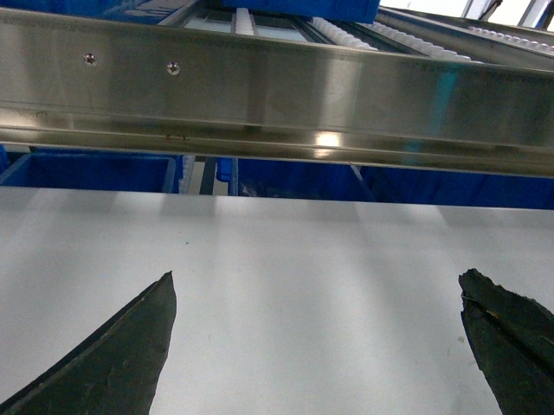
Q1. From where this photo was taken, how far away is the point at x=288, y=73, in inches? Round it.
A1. The camera sees the point at x=288, y=73 at a depth of 11 inches.

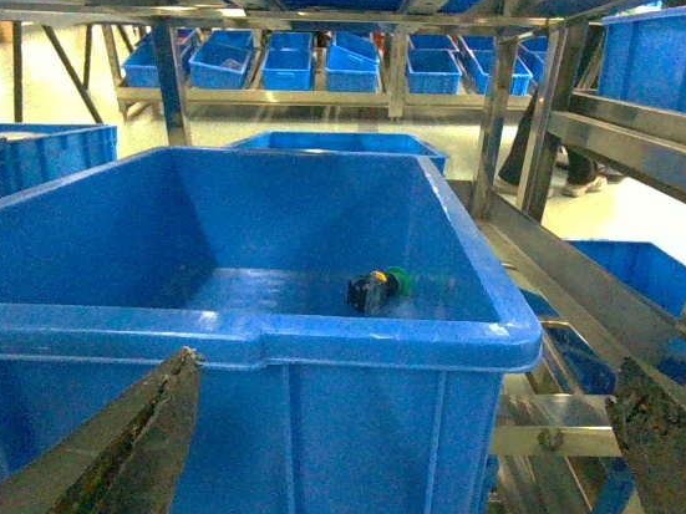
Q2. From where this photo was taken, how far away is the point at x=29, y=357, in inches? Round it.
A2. The camera sees the point at x=29, y=357 at a depth of 8 inches.

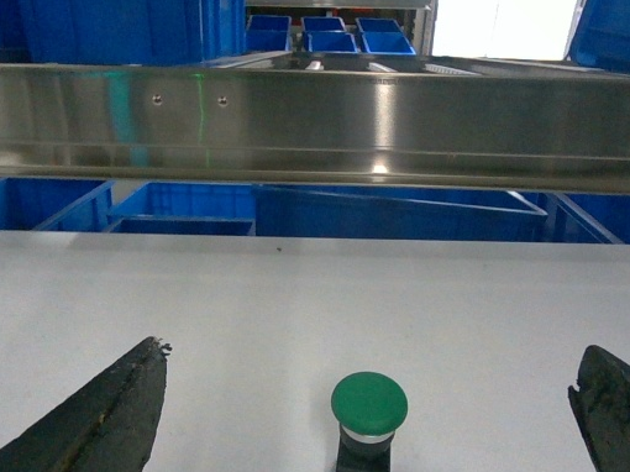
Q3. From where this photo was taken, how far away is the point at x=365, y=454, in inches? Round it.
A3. The camera sees the point at x=365, y=454 at a depth of 10 inches.

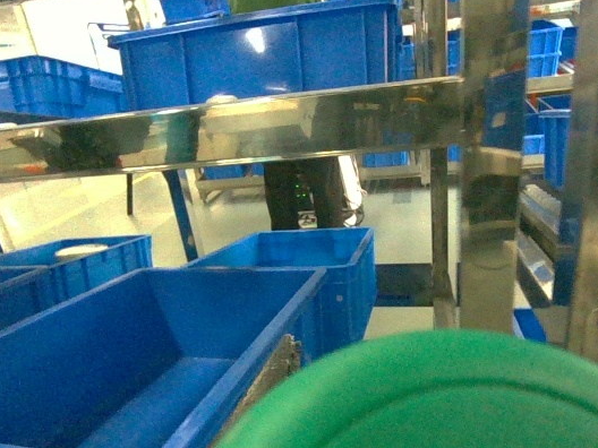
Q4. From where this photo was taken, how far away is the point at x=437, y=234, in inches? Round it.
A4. The camera sees the point at x=437, y=234 at a depth of 42 inches.

